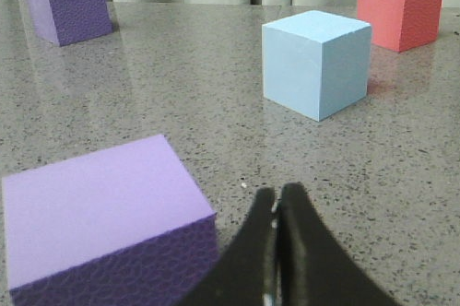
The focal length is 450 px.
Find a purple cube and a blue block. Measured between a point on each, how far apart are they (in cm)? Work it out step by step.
Purple cube: pixel (111, 235), depth ≈ 14.3 cm
Blue block: pixel (315, 52), depth ≈ 31.4 cm
Gap in the image plane ≈ 10.8 cm
Depth gap = 31.4 - 14.3 = 17.1 cm
Straight-line distance = sqrt(gap in the image plane^2 + depth gap^2) = sqrt(10.8^2 + 17.1^2) = 20.2 cm
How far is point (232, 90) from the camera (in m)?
0.38
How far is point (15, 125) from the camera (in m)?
0.33
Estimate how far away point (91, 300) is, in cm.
13.9
